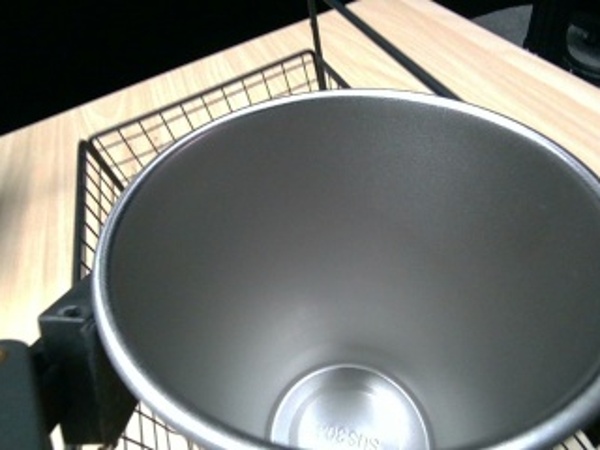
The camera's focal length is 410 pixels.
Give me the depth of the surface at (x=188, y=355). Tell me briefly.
The surface at (x=188, y=355) lies at roughly 8.1 cm from the camera.
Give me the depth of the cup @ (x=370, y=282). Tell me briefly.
The cup @ (x=370, y=282) lies at roughly 10.9 cm from the camera.
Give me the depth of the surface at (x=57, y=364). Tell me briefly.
The surface at (x=57, y=364) lies at roughly 6.6 cm from the camera.
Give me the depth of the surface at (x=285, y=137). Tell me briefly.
The surface at (x=285, y=137) lies at roughly 8.5 cm from the camera.
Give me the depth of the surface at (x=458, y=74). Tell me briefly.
The surface at (x=458, y=74) lies at roughly 33.9 cm from the camera.
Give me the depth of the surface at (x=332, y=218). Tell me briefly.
The surface at (x=332, y=218) lies at roughly 9.6 cm from the camera.
